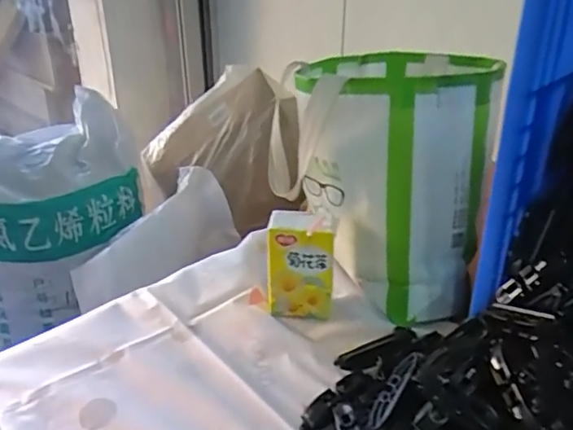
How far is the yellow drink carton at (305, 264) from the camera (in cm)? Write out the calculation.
Edges: (301, 211), (298, 316)
Actual size ≈ 10.9 cm
Size in pixels = √((301 − 298)² + (316 − 211)²) = 105 px
Focal length ≈ 550 px
Distance from the camera = focal length × actual size / size in pixels = 550 × 10.9 / 105 = 57.1 cm
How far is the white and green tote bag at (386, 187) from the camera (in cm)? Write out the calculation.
Edges: (400, 50), (400, 325)
Actual size ≈ 29.7 cm
Size in pixels = 325 − 50 = 275 px
Distance from the camera = focal length × actual size / size in pixels = 550 × 29.7 / 275 = 59.4 cm
